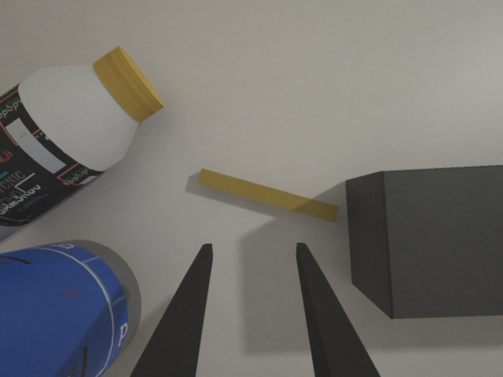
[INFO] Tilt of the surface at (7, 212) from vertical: 27°
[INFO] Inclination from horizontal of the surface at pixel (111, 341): 90°
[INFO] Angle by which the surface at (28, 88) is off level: 22°
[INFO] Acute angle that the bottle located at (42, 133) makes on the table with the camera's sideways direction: 34°
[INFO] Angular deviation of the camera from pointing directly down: 3°
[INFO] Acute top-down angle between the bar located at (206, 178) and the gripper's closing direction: 16°
